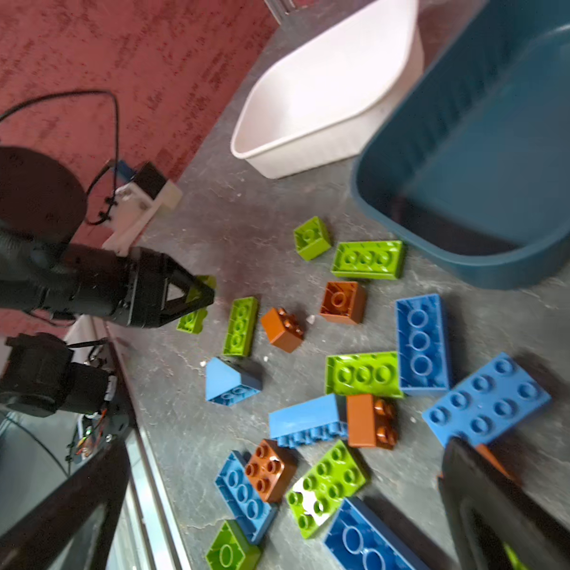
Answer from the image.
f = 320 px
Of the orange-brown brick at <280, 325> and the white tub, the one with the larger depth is the white tub.
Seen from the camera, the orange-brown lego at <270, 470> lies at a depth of 26 centimetres.
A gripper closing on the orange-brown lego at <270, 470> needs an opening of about 4 centimetres.
